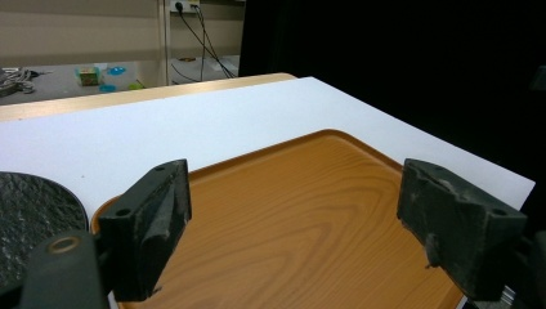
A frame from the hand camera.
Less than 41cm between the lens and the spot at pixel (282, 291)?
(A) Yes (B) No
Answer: A
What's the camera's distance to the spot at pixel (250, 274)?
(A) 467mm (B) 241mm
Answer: B
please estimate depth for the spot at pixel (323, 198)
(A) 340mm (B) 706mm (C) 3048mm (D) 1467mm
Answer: A
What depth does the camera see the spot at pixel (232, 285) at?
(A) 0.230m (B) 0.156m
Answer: A
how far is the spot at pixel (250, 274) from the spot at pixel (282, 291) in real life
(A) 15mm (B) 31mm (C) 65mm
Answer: B
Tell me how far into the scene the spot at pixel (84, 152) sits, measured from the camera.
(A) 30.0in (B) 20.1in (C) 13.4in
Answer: C
